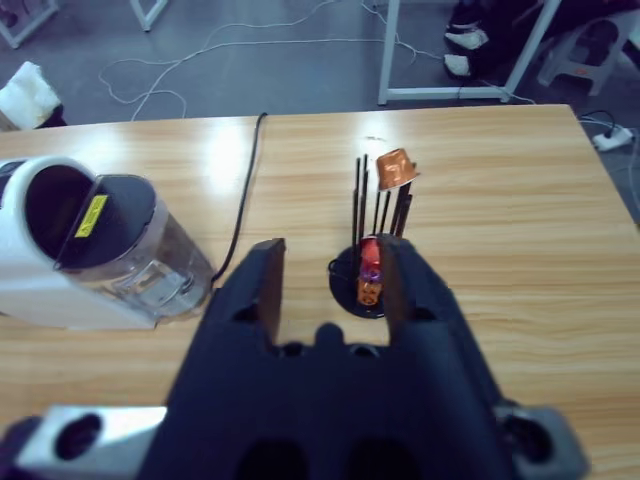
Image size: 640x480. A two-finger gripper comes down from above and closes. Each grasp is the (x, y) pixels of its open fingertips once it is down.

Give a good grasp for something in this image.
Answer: [[360, 183], [422, 193]]

